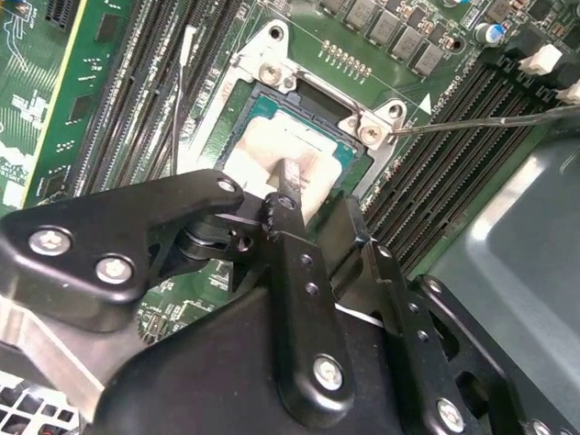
[request] What depth would a depth sensor at the camera report for the spot at pixel column 540, row 290 in centimetres?
[reply] 13.0 cm
[request] Camera distance of the spot at pixel column 314, row 362 in centimetres?
[reply] 6.5 cm
[request] Measure how far the spot at pixel column 314, row 362 and the spot at pixel column 444, row 172 are from each other. I need it in centimetres.
[reply] 12.3 cm
[request] the spot at pixel column 355, row 324 further from lens than the spot at pixel column 540, row 17
[reply] no
[request] what depth is the spot at pixel column 168, row 339 at
I need it in centimetres.
[reply] 6.6 cm
[request] Give the depth of the spot at pixel column 444, row 172 relative to the camera. I need it in centimetres.
[reply] 15.9 cm
[request] Camera distance of the spot at pixel column 54, row 312 in centimetres?
[reply] 6.1 cm
